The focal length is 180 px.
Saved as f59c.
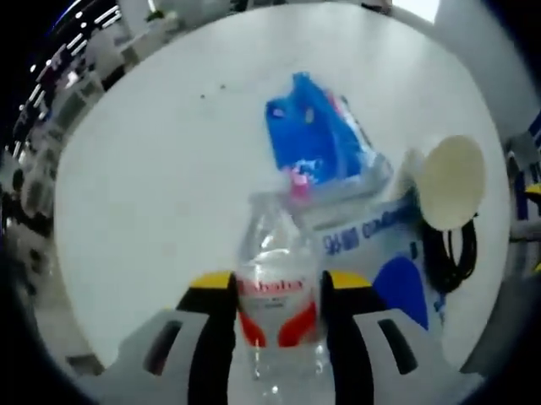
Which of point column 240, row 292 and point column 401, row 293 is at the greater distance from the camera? point column 401, row 293
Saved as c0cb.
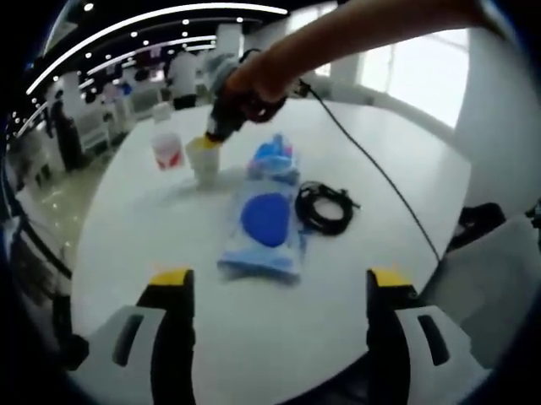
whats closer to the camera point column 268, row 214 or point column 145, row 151 point column 268, row 214
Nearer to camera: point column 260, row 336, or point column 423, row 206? point column 260, row 336
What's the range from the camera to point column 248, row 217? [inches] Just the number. 10.8
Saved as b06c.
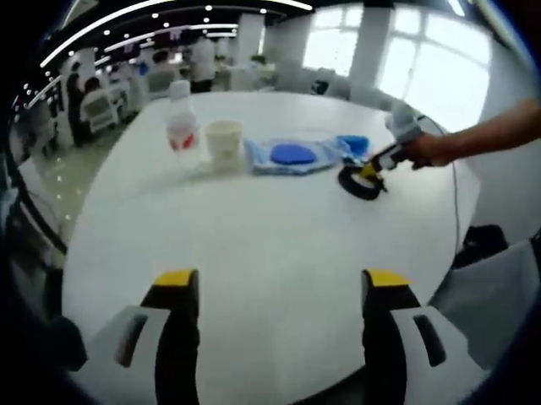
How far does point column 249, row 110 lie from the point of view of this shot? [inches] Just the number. 25.3
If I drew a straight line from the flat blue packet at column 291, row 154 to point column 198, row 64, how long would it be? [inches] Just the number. 98.8
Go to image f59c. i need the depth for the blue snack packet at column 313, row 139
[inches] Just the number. 6.1
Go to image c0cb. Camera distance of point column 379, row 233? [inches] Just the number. 11.1
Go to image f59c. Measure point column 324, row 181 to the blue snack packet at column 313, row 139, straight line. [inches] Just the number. 1.8
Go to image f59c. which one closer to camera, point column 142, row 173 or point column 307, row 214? point column 307, row 214
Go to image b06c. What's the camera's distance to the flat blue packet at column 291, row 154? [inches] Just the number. 15.3
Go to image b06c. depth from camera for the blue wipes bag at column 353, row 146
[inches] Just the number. 17.8
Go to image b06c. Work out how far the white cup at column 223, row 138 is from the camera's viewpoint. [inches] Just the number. 11.3
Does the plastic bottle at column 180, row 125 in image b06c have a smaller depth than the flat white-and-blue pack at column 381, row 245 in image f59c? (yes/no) no
